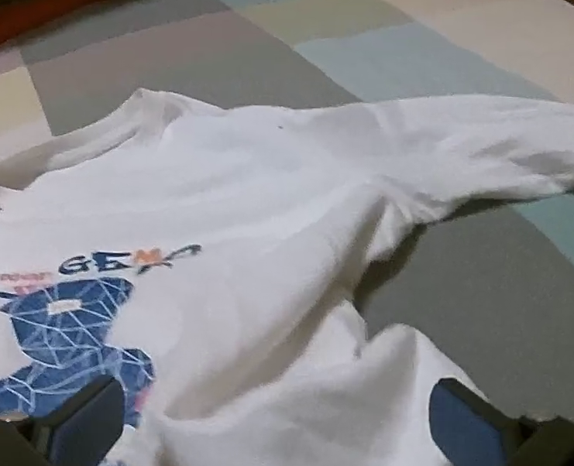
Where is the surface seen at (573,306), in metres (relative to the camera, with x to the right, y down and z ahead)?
(0.166, 0.042, 0.304)

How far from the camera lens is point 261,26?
0.586 m

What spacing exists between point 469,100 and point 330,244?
209 mm

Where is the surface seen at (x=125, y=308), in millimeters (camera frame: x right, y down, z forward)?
(-75, 35, 260)

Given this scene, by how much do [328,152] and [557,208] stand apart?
164mm

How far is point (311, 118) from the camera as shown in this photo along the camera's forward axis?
41.4 centimetres

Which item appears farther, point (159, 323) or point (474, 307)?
point (474, 307)

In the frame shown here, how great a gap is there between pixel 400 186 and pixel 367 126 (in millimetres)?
66

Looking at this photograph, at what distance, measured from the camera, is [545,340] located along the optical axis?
0.286 meters

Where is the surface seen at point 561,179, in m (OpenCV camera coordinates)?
(0.200, -0.040, 0.387)

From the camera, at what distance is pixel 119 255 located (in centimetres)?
32.0

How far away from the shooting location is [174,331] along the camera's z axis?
24.6 centimetres

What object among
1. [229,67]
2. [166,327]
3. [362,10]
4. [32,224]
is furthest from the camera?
[362,10]

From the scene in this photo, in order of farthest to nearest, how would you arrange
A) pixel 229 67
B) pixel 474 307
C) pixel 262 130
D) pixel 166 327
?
pixel 229 67 > pixel 262 130 > pixel 474 307 > pixel 166 327

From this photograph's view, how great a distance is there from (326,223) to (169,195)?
110 mm

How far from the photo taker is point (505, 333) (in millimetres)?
291

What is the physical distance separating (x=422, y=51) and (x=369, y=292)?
33.8cm

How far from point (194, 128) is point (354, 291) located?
181mm

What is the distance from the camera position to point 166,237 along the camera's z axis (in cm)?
33.3

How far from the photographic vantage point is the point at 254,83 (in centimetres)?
48.8

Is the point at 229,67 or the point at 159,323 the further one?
the point at 229,67

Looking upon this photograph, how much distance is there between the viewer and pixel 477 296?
310 mm

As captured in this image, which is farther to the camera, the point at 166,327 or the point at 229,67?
the point at 229,67
